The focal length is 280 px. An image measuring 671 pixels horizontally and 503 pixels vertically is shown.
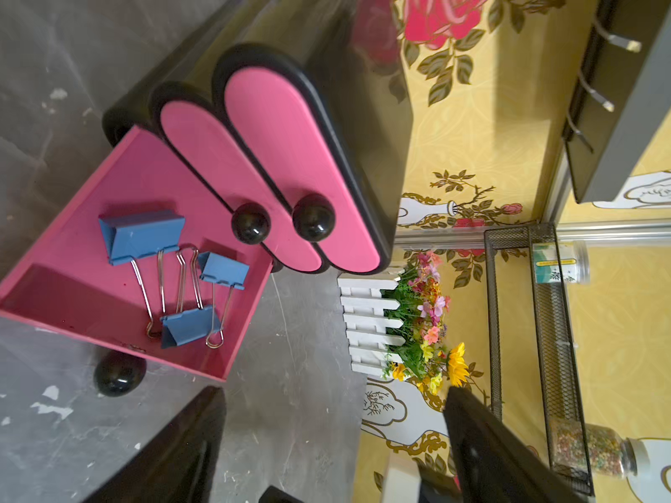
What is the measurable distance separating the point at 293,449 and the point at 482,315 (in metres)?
0.517

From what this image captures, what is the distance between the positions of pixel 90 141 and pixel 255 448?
349mm

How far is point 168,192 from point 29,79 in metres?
0.101

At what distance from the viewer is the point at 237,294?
1.003ft

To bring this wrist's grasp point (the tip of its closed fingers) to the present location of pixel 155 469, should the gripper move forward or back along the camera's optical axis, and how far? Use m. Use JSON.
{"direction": "back", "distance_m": 0.034}

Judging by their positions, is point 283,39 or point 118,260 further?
point 118,260

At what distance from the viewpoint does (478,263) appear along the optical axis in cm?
74.9

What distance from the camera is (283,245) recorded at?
262 mm

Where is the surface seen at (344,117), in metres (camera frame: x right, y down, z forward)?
(0.005, -0.072, 0.160)

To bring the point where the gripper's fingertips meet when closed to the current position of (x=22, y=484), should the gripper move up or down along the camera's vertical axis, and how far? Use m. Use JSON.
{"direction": "down", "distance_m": 0.087}

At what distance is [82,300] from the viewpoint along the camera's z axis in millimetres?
192

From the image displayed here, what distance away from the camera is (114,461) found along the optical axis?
8.51 inches

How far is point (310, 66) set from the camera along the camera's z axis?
0.134 metres

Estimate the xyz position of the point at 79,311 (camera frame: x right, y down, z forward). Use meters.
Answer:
(-0.177, 0.039, 0.191)

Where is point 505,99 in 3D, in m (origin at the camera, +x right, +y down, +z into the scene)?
(0.262, -0.221, 0.434)

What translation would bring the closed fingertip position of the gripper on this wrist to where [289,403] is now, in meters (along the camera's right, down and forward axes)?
(-0.066, 0.158, 0.315)

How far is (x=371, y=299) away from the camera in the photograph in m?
0.534

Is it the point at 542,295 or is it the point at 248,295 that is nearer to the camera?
the point at 248,295

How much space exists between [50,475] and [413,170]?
2.063ft

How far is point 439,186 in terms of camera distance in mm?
634

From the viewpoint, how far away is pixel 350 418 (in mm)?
592

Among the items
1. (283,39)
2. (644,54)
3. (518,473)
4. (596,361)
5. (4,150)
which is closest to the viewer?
(518,473)

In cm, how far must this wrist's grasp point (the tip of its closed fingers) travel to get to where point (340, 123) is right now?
12.9

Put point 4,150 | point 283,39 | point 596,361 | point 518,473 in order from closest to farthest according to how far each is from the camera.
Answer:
1. point 518,473
2. point 283,39
3. point 4,150
4. point 596,361

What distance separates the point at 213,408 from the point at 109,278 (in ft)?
0.583

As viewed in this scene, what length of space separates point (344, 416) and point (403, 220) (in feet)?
1.559

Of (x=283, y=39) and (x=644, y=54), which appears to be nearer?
(x=283, y=39)
